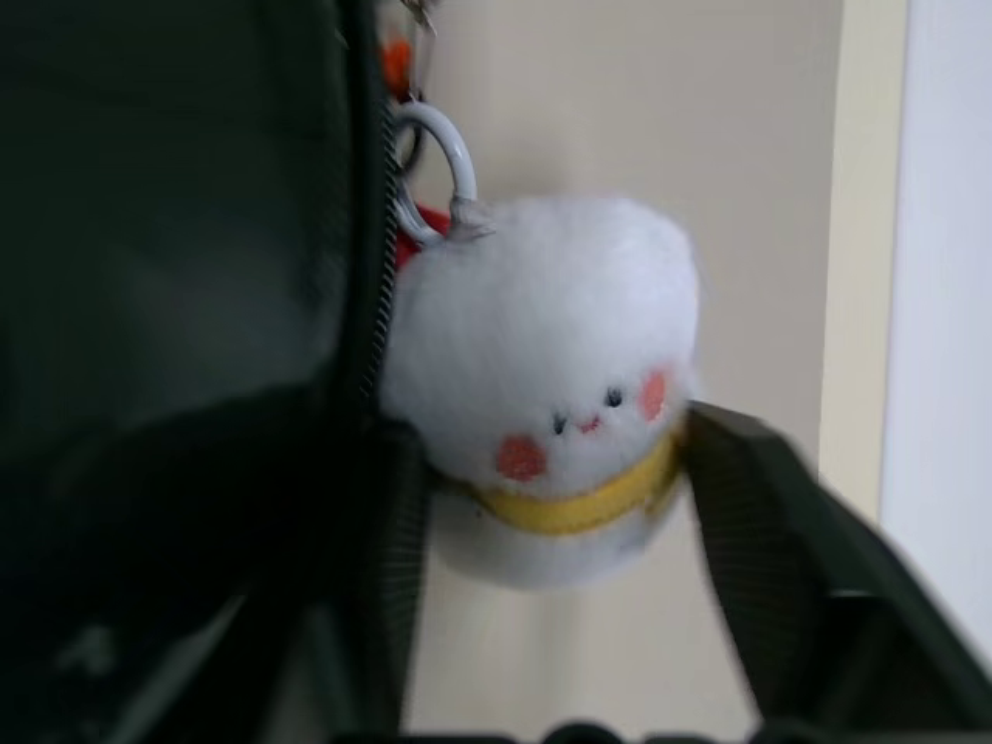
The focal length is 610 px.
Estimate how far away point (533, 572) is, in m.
0.096
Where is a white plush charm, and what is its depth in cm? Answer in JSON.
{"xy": [543, 409], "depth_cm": 8.2}
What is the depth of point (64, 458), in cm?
9.4
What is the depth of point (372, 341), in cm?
8.5
